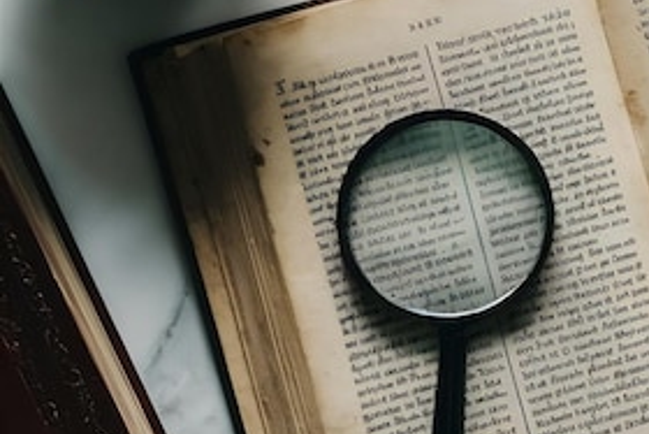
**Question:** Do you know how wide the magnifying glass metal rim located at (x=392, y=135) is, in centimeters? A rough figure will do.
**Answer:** 8

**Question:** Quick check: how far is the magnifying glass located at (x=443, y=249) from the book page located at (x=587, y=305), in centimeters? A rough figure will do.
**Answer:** 6

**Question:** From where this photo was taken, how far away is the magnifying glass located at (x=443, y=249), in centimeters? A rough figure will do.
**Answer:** 95

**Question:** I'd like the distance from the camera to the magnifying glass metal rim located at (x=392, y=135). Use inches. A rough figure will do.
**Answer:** 38

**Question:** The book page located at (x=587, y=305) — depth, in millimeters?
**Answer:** 961

